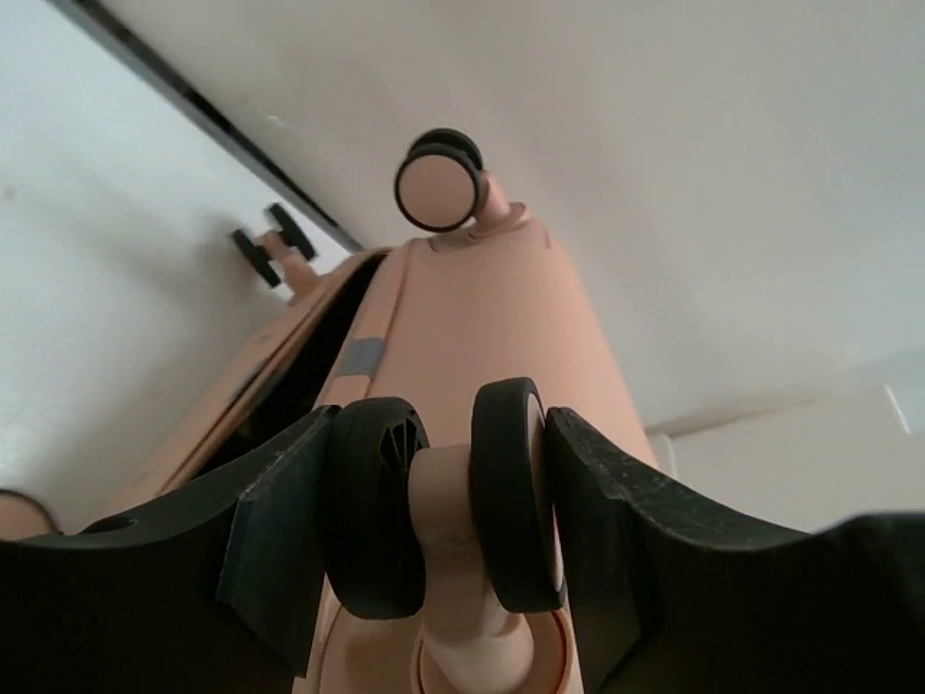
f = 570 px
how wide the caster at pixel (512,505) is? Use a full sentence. From the image, the width of the caster at pixel (512,505) is estimated at 0.016 metres.
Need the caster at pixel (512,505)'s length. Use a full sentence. In the real world, the longest dimension of the caster at pixel (512,505) is about 0.052 metres.
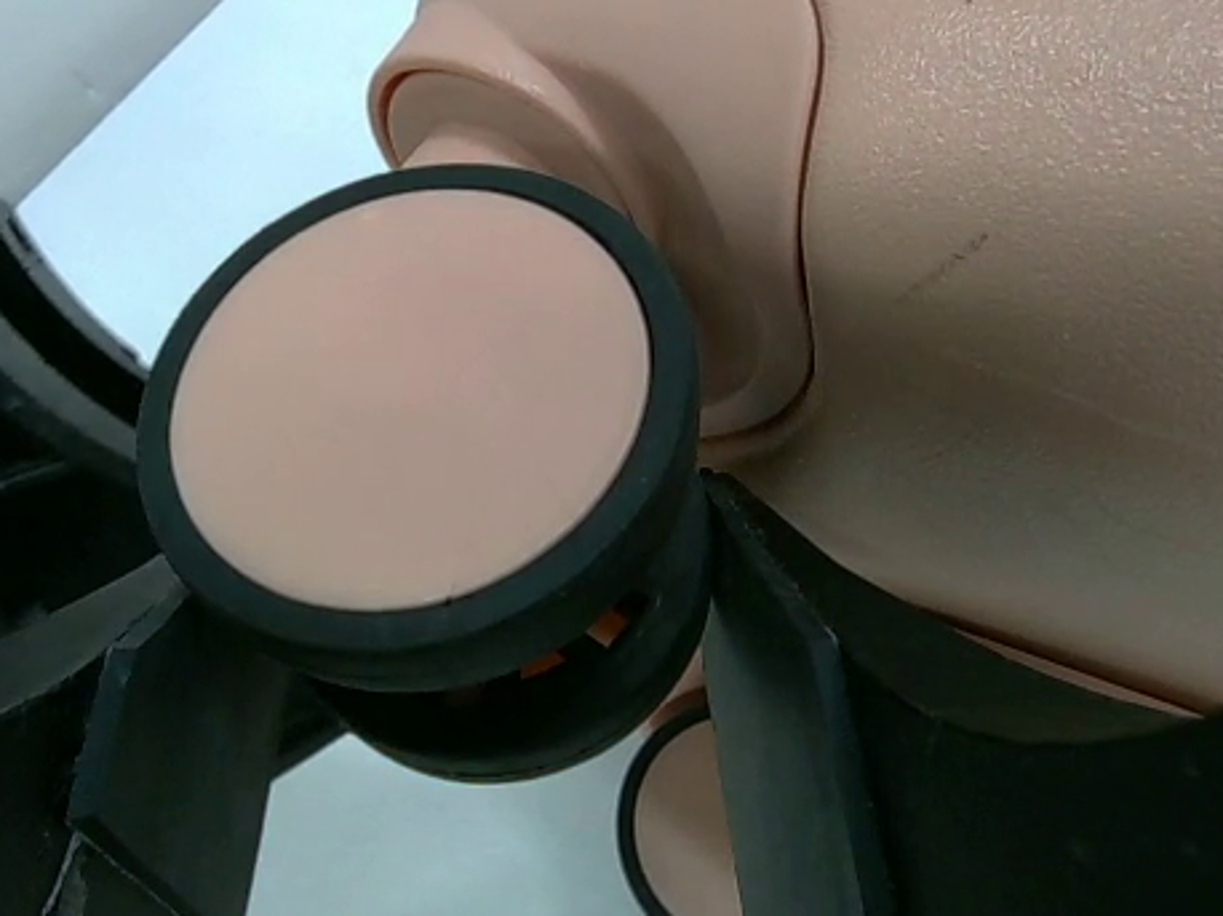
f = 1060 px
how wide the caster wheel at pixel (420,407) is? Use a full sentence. From the image, the width of the caster wheel at pixel (420,407) is estimated at 0.051 metres.
